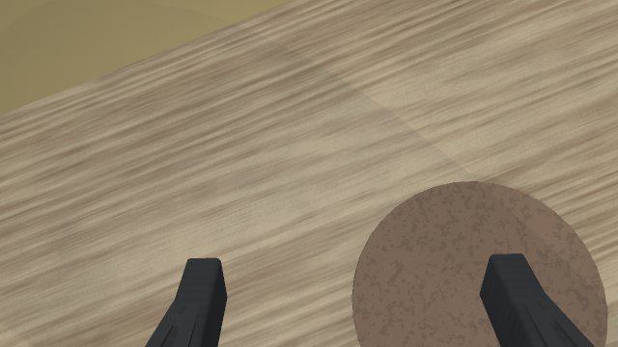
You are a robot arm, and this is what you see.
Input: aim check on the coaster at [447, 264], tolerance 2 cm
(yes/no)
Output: no
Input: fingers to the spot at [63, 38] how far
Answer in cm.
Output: It's 15.6 cm.
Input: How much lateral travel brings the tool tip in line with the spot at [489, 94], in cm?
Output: Estimate: 5.6 cm to the right.
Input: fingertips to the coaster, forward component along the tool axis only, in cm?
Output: The coaster: 2.6 cm.
